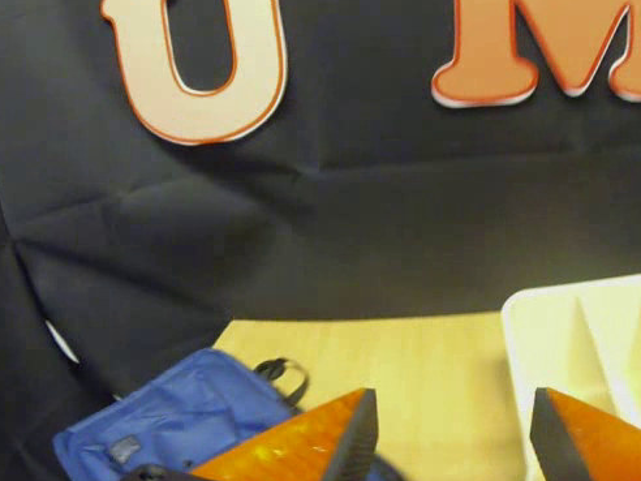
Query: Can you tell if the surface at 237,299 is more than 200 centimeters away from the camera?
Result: nope
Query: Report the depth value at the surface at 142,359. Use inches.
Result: The camera is separated from the surface at 142,359 by 32.0 inches.
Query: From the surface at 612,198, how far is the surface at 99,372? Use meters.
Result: Between the surface at 612,198 and the surface at 99,372, the distance is 1.042 meters.
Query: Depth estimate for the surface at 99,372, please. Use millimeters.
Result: The camera is separated from the surface at 99,372 by 796 millimeters.
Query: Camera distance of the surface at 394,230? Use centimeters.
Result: From where the picture was taken, the surface at 394,230 is about 58.3 centimeters away.
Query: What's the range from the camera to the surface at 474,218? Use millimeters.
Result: Measured from the camera, the surface at 474,218 is 537 millimeters away.
